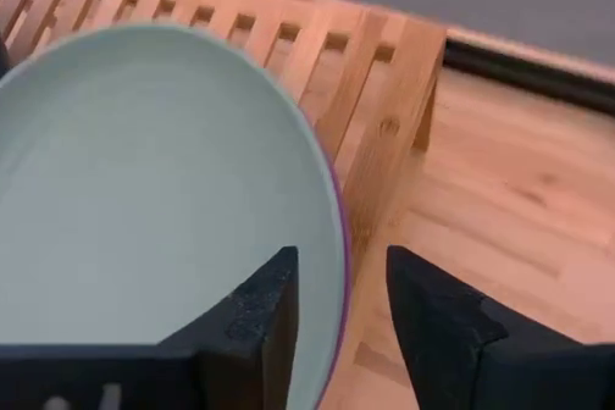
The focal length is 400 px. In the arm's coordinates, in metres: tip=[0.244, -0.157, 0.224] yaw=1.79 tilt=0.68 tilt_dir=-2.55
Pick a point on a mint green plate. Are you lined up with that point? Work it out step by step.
Mint green plate: at (129, 203)
Where the gripper would land, going straight down: (358, 266)
Error right in the picture: about -0.105 m
Error up in the picture: about 0.032 m
Picture right, in the arm's axes = (cos(yaw), sin(yaw)) = (cos(1.79), sin(1.79)) = (-0.217, 0.976)
Picture up, in the arm's axes = (-sin(yaw), cos(yaw)) = (-0.976, -0.217)
Move = error right * picture right + error up * picture up = -0.105 * (-0.217, 0.976) + 0.032 * (-0.976, -0.217) = (-0.008, -0.109) m
New position = tip + move = (0.244, -0.157) + (-0.008, -0.109) = (0.236, -0.266) m
Length of the move = sqrt((-0.008)^2 + (-0.109)^2) = 0.109 m
Lined up (within 0.02 m)? 0.109 >= 0.02, so no
